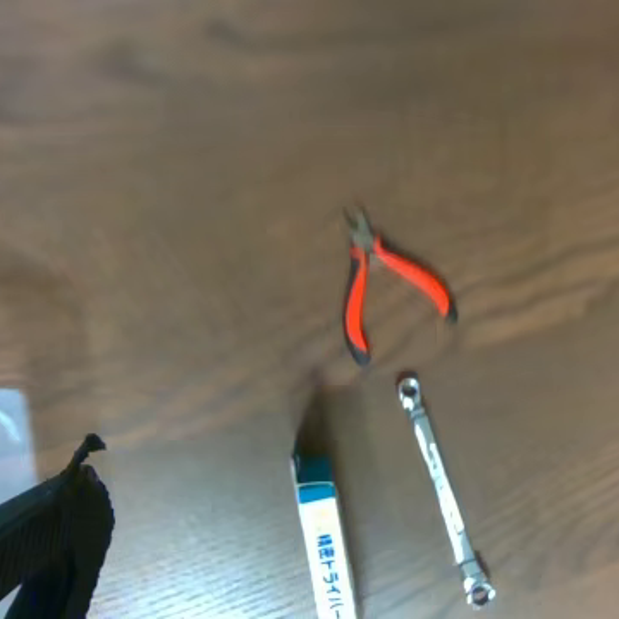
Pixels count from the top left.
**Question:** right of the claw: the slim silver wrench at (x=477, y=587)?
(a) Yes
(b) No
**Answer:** (a) Yes

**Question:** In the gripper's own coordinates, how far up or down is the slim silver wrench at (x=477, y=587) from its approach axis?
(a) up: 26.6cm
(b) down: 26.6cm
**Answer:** (b) down: 26.6cm

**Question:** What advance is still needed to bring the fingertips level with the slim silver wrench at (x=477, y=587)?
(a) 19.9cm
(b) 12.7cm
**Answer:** (a) 19.9cm

